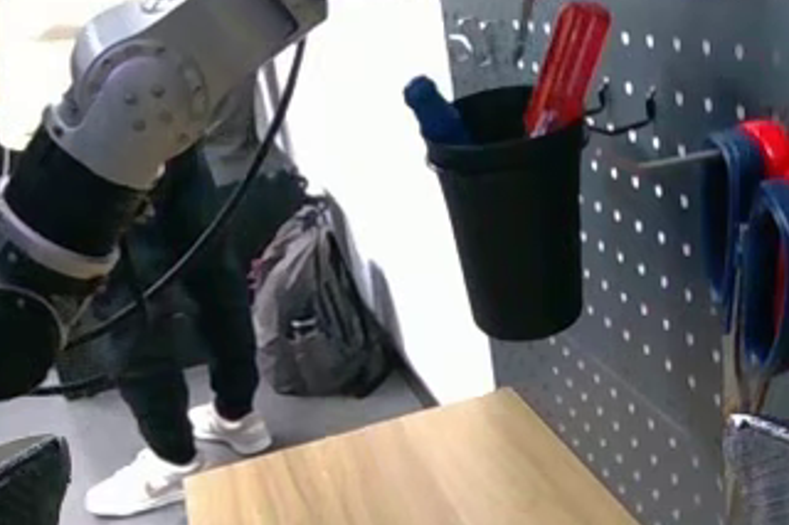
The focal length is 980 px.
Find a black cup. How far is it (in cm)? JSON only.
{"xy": [531, 284], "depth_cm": 49.6}
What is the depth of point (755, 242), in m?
0.338
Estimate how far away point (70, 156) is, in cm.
39.7
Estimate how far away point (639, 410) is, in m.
0.607
